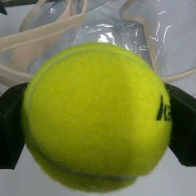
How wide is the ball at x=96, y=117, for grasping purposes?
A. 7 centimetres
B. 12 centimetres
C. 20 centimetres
A
